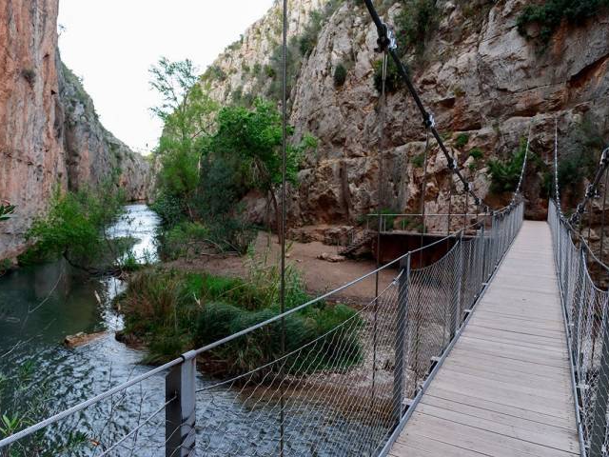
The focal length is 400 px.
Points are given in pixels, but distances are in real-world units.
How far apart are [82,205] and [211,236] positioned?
179 inches

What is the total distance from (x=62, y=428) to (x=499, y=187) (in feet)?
44.7

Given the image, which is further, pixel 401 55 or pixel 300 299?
pixel 401 55

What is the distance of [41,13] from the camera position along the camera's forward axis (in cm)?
1436

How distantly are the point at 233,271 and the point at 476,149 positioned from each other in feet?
31.9

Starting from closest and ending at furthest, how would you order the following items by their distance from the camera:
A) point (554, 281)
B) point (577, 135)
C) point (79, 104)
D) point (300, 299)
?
point (554, 281), point (300, 299), point (577, 135), point (79, 104)

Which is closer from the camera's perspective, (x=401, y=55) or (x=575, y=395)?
(x=575, y=395)

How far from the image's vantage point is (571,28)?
45.1 ft

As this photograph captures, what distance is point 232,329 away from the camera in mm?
6152

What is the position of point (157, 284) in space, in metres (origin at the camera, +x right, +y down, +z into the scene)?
(-3.06, 1.16, 8.19)

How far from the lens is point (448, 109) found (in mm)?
15822

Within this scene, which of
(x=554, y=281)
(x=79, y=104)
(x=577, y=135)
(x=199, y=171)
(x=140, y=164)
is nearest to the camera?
(x=554, y=281)

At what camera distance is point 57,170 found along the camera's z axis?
756 inches

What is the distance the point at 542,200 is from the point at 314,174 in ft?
29.7

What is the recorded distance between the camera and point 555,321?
431 cm

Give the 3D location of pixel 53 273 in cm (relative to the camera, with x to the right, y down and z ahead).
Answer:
(-793, 143, 1235)

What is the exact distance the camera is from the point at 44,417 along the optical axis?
402cm

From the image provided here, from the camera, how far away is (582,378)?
284cm

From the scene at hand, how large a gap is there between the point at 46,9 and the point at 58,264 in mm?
9692

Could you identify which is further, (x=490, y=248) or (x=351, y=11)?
(x=351, y=11)

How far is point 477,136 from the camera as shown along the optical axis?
14.7 m

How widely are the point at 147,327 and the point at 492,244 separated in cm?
610

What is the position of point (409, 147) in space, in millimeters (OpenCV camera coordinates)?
(4182, -3243, 15961)
